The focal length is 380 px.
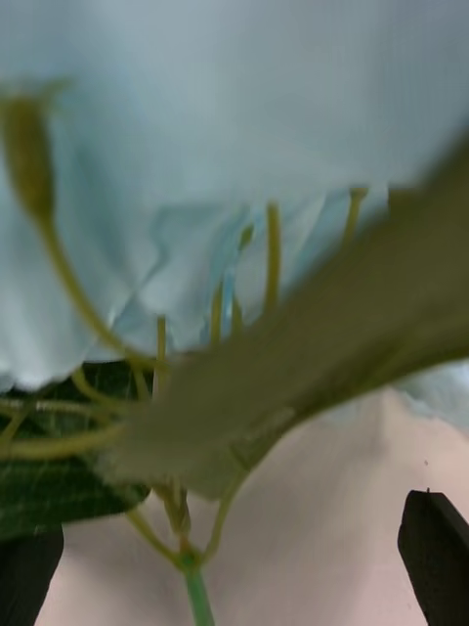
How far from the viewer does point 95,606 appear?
11.3cm

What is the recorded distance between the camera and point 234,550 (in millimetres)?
119

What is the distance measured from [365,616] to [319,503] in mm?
46

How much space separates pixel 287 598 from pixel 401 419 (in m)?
0.07

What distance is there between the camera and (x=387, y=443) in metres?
0.12

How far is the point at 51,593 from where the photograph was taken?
11.1cm

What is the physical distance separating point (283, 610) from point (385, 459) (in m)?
0.06

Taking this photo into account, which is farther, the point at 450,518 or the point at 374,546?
the point at 374,546

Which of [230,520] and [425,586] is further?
[230,520]

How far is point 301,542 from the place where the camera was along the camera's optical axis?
0.403ft

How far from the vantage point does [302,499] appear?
0.400ft

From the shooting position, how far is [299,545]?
4.84 inches

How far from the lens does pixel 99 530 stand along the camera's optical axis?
11.2 cm

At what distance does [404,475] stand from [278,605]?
0.06 meters

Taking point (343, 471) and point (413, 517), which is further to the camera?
point (343, 471)

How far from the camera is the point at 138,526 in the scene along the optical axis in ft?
0.37

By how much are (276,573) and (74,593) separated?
0.202 feet

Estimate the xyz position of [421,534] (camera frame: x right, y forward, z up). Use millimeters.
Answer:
(46, 92, -54)

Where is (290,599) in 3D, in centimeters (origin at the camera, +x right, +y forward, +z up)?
(1.9, 12.4, -9.3)

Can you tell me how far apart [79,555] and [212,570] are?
0.04 metres

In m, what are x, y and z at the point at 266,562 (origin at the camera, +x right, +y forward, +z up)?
(0.011, 0.121, -0.080)
